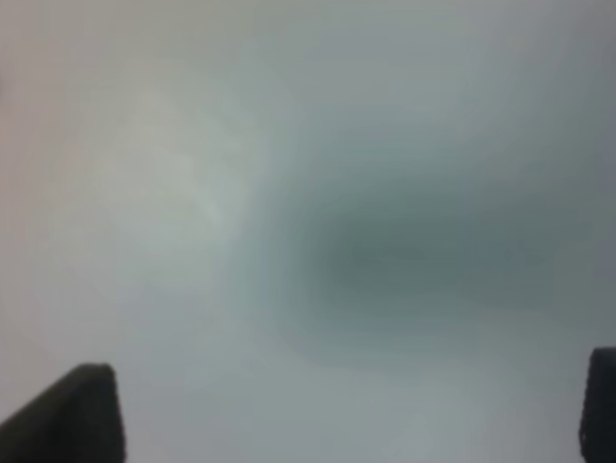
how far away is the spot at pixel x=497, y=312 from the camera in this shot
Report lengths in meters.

Approximately 0.225 m

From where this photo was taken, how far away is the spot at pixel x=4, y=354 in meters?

Approximately 0.233 m

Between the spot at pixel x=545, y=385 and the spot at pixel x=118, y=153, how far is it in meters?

Approximately 0.167 m

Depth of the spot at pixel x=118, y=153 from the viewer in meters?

Approximately 0.219 m

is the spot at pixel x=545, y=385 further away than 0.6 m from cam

No

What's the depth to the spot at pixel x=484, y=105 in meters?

Approximately 0.213 m

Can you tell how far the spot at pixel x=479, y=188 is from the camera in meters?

Approximately 0.218 m

